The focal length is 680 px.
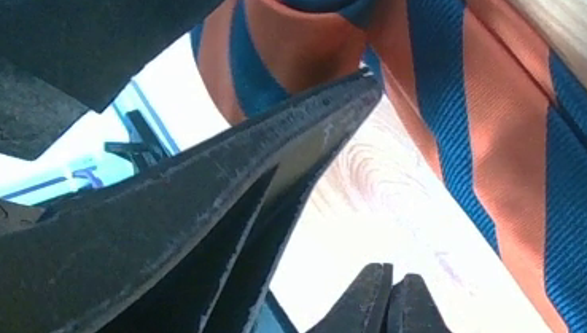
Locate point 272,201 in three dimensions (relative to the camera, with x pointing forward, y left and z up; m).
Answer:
(0.159, 0.004, -0.008)

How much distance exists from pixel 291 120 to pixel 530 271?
0.07 m

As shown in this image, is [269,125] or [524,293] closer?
[269,125]

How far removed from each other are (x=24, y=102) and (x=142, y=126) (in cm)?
38.1

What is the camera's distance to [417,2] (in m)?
0.17

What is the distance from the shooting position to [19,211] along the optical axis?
161 millimetres

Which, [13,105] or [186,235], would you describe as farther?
[13,105]

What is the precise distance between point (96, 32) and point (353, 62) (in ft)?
0.19

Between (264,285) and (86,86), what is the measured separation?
0.07m

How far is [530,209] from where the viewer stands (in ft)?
0.50

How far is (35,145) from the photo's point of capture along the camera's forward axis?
0.19 metres

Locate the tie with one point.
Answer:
(579, 219)

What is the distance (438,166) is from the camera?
186 mm

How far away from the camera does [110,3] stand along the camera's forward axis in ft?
0.53

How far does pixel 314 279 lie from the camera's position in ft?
1.10

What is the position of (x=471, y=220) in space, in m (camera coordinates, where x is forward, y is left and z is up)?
(0.183, -0.049, -0.015)

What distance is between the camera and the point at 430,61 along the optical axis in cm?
17.0

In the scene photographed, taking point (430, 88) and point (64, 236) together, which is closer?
point (64, 236)
